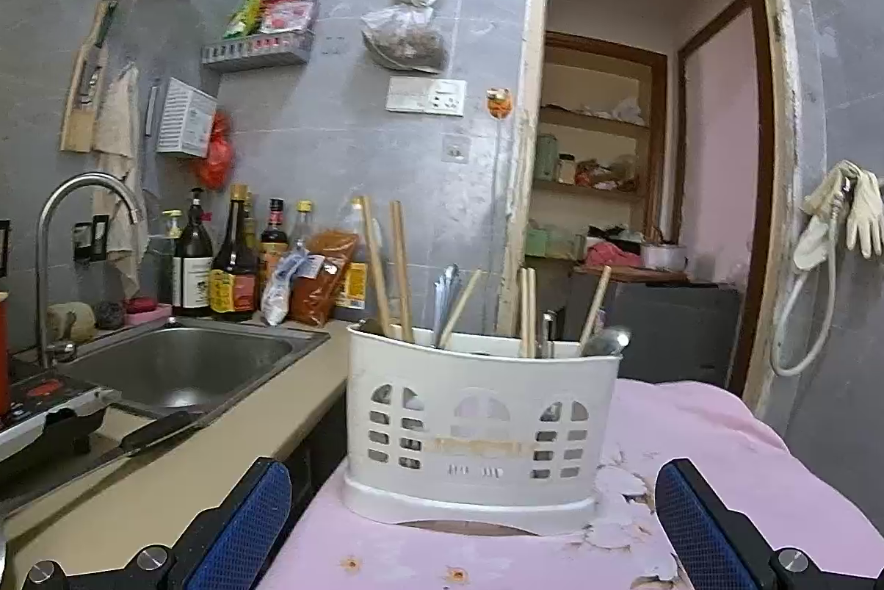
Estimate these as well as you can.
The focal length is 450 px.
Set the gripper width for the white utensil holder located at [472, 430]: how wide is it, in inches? 6.7 in
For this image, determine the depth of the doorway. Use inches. 80.2 in
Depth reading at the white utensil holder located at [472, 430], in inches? 10.7 in
